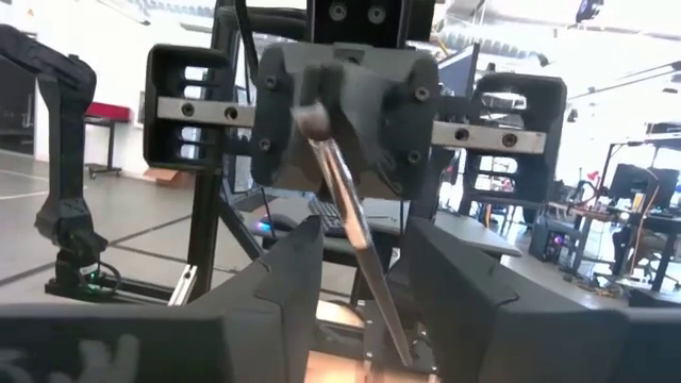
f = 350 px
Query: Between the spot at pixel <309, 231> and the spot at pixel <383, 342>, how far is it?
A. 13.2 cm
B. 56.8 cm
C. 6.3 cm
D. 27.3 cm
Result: B.
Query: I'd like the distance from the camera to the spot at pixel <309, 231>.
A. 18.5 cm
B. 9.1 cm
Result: B.
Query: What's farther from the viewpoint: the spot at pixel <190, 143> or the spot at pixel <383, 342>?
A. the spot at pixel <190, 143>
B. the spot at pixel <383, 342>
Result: B.
